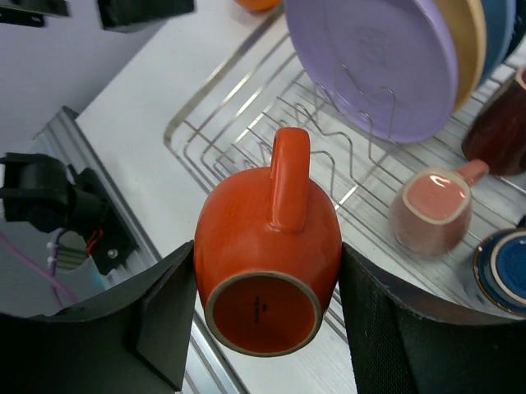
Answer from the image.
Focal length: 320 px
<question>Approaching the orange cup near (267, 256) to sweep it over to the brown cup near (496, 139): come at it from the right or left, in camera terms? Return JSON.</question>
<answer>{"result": "left"}</answer>
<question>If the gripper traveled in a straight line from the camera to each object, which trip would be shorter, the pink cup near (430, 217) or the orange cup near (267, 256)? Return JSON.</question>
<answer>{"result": "the orange cup"}</answer>
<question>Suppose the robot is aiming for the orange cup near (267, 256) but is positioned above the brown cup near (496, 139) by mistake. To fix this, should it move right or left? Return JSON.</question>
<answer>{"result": "left"}</answer>
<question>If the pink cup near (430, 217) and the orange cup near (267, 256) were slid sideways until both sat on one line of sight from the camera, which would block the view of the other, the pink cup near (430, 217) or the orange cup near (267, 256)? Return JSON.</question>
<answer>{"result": "the orange cup"}</answer>
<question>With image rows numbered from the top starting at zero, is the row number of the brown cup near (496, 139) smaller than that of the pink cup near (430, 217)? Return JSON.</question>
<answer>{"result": "yes"}</answer>
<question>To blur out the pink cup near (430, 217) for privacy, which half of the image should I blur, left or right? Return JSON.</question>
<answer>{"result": "right"}</answer>
